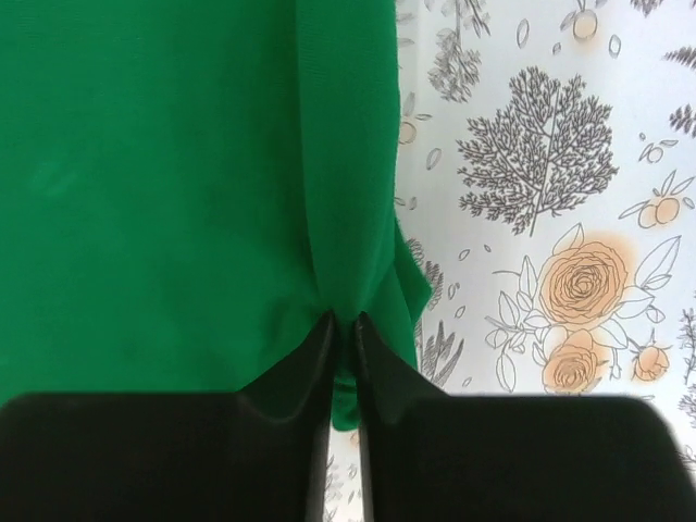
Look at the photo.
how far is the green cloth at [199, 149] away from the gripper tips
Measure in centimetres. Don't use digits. eight centimetres
